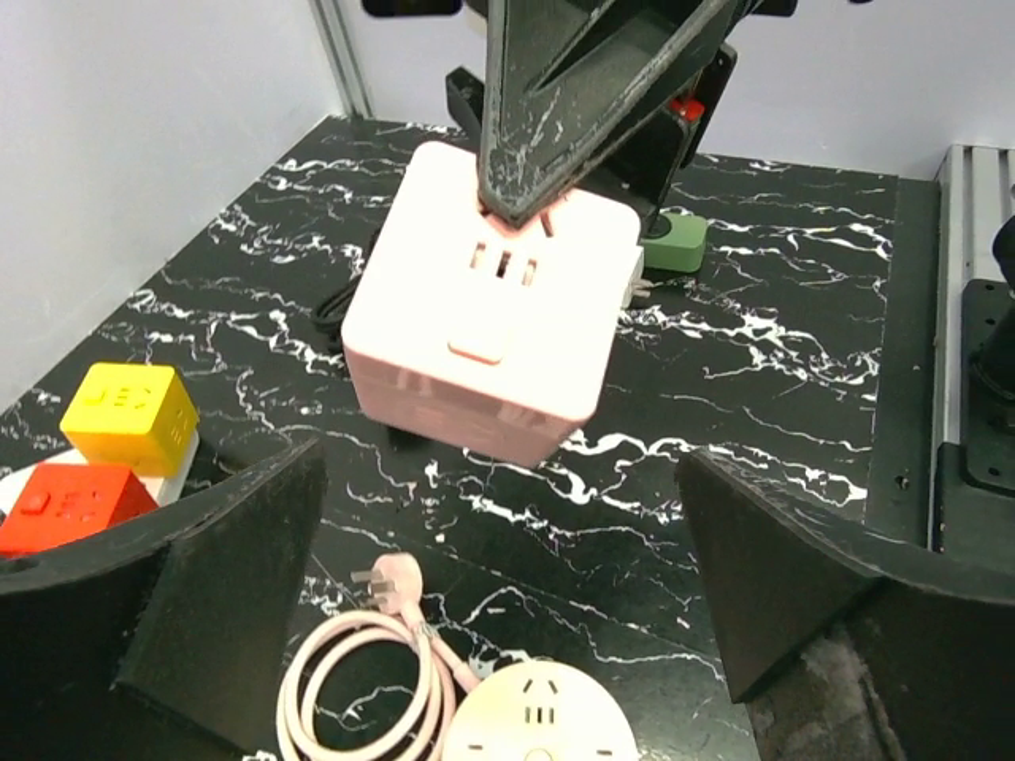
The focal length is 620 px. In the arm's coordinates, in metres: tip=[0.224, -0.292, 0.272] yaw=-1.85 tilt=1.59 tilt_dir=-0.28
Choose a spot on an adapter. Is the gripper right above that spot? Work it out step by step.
Adapter: at (481, 324)
Going straight down, the gripper lands at: (501, 466)
Offset right in the image ≈ 0.000 m
Offset up in the image ≈ 0.016 m
Image right, in the arm's axes = (cos(yaw), sin(yaw)) = (cos(-1.85), sin(-1.85)) = (-0.276, -0.961)
Image up, in the arm's axes = (-sin(yaw), cos(yaw)) = (0.961, -0.276)
Move = offset right × image right + offset up × image up = 0.000 × (-0.276, -0.961) + 0.016 × (0.961, -0.276) = (0.015, -0.004) m
New position = tip + move = (0.224, -0.292) + (0.015, -0.004) = (0.239, -0.296) m
Distance to move = √(0.015² + (-0.004)²) = 0.016 m
Lined up (within 0.02 m)? 0.016 < 0.02, so yes
